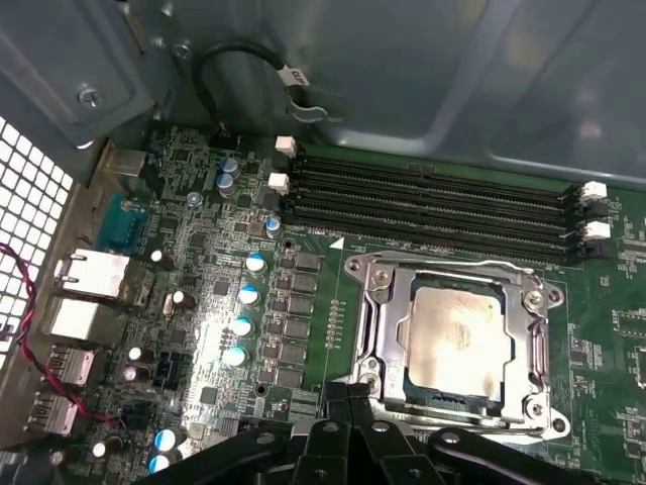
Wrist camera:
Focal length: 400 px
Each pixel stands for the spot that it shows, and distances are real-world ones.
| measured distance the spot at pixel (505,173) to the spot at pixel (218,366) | 17 centimetres |
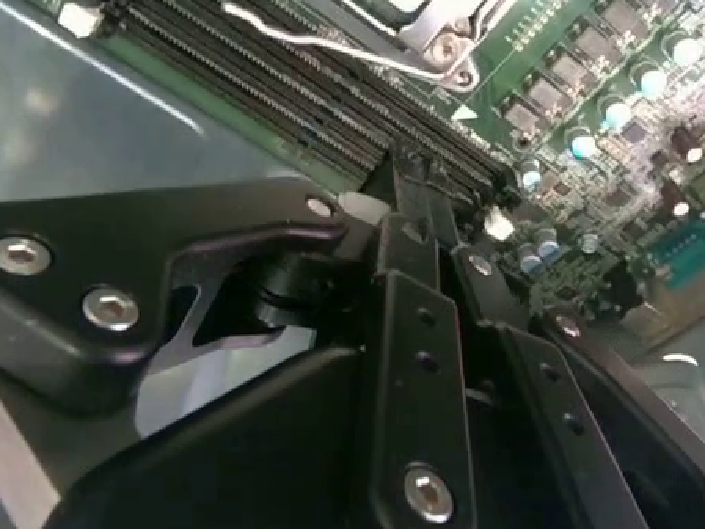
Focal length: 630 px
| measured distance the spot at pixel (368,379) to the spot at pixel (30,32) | 17 centimetres |
